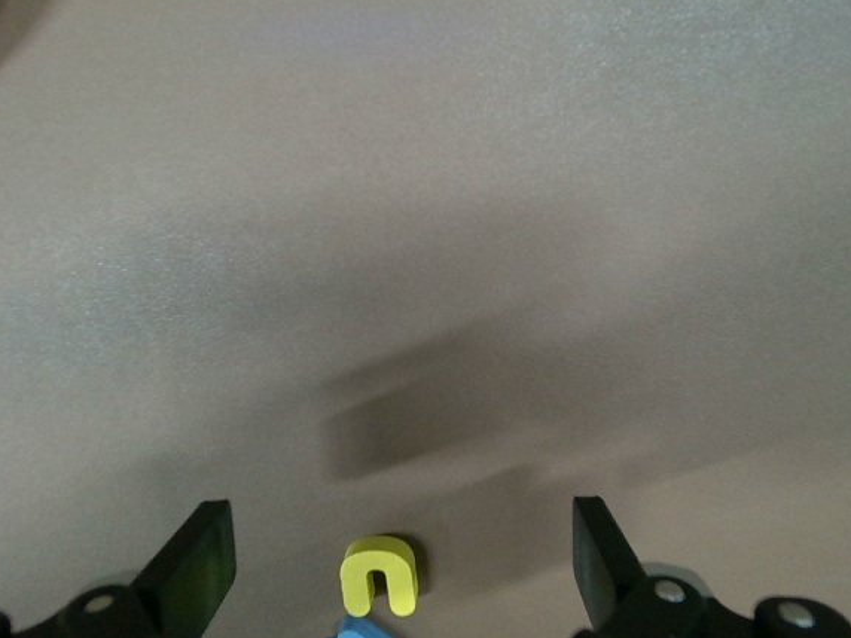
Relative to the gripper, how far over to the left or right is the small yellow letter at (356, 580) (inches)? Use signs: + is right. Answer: -0.6
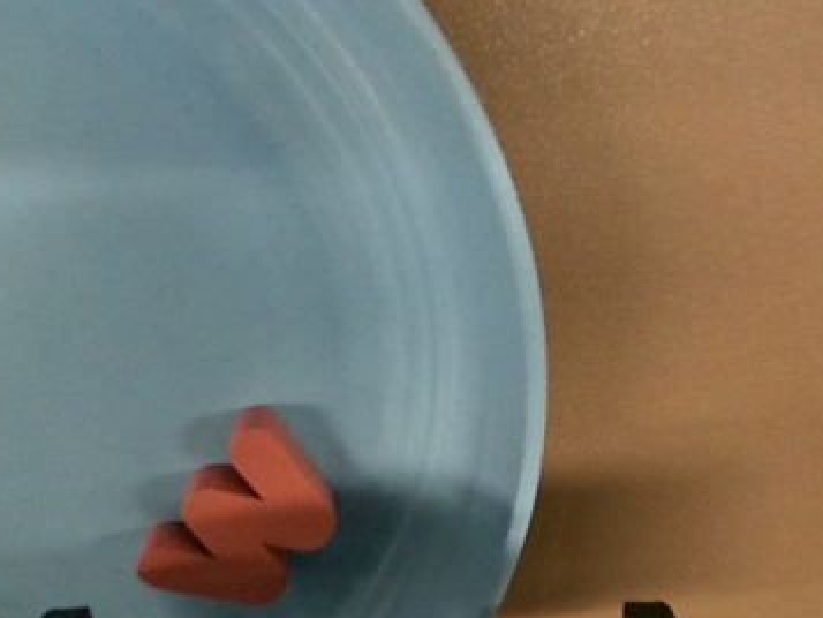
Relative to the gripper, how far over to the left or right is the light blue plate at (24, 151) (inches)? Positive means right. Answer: -2.0
